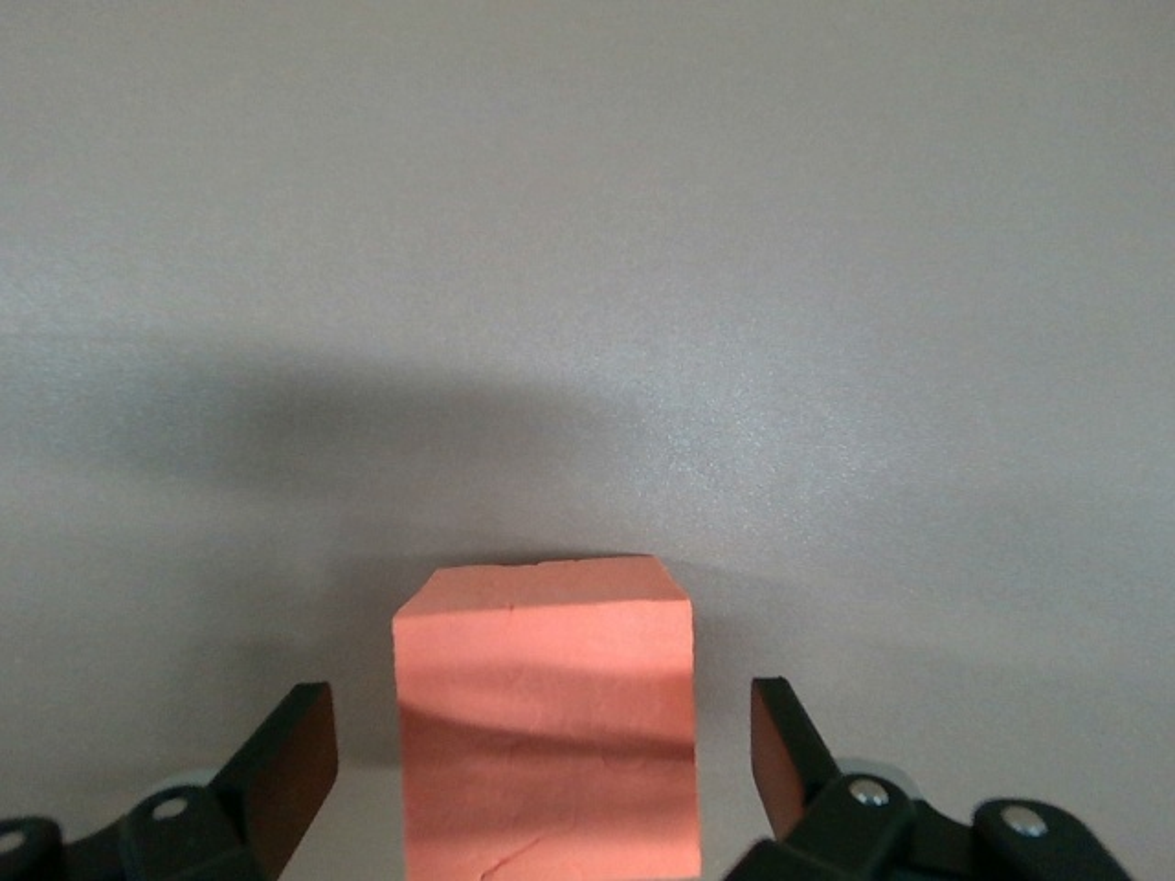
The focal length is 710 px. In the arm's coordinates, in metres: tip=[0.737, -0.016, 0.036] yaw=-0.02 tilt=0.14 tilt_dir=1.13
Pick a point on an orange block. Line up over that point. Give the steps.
Orange block: pixel (548, 714)
Going straight down, the gripper lands at: (545, 701)
Gap right in the picture: about 0.001 m
Gap up in the picture: about 0.007 m
Picture right, in the arm's axes = (cos(yaw), sin(yaw)) = (cos(-0.02), sin(-0.02)) = (1.000, -0.020)
Picture up, in the arm's axes = (-sin(yaw), cos(yaw)) = (0.020, 1.000)
Move = gap right * picture right + gap up * picture up = 0.001 * (1.000, -0.020) + 0.007 * (0.020, 1.000) = (0.001, 0.007) m
New position = tip + move = (0.737, -0.016) + (0.001, 0.007) = (0.738, -0.009) m
Length of the move = sqrt(0.001^2 + 0.007^2) = 0.007 m
Lined up to begin with (within 0.02 m)? 0.007 < 0.02, so yes
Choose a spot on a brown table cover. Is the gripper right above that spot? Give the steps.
Brown table cover: pixel (588, 239)
Going straight down, the gripper lands at: (545, 701)
Gap right in the picture: about 0.013 m
Gap up in the picture: about 0.115 m
Picture right, in the arm's axes = (cos(yaw), sin(yaw)) = (cos(-0.02), sin(-0.02)) = (1.000, -0.020)
Picture up, in the arm's axes = (-sin(yaw), cos(yaw)) = (0.020, 1.000)
Move = gap right * picture right + gap up * picture up = 0.013 * (1.000, -0.020) + 0.115 * (0.020, 1.000) = (0.015, 0.115) m
New position = tip + move = (0.737, -0.016) + (0.015, 0.115) = (0.752, 0.099) m
Length of the move = sqrt(0.015^2 + 0.115^2) = 0.116 m
Lined up (within 0.02 m)? 0.116 >= 0.02, so no
